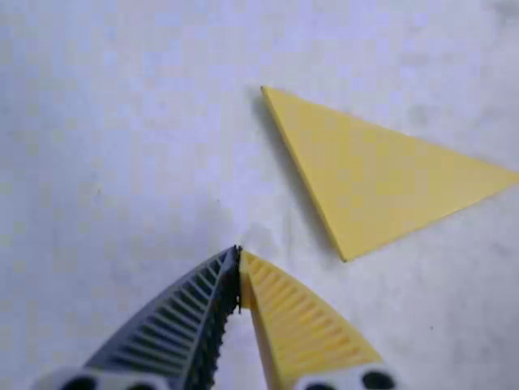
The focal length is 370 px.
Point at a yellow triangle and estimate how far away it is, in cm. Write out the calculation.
Position in the image: (379, 183)
Opposite edges: (347, 259), (391, 131)
Span in pixels = √((391 - 347)² + (259 - 131)²) = 135 px
Actual span ≈ 4.7 cm
Distance from the camera = focal length · actual span / span in pixels = 370 · 4.7 / 135 = 12.9 cm
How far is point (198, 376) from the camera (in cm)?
8.0
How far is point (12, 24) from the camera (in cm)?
14.1
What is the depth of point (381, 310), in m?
0.139
